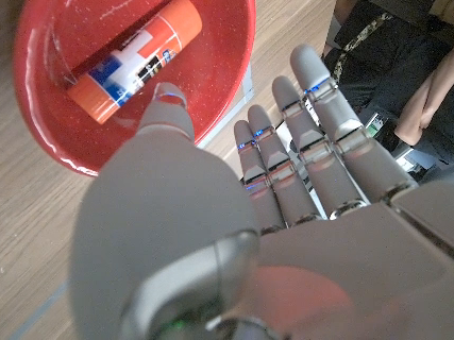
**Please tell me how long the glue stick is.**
approx. 10.4 cm

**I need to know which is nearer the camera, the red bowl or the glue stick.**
the glue stick

